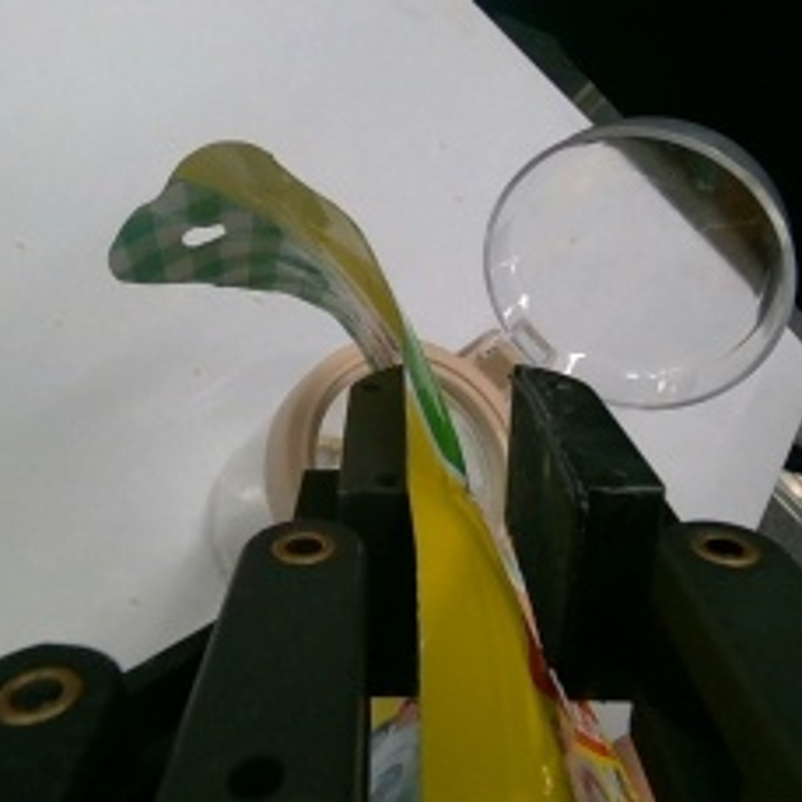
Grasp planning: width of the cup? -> ~7.7 centimetres
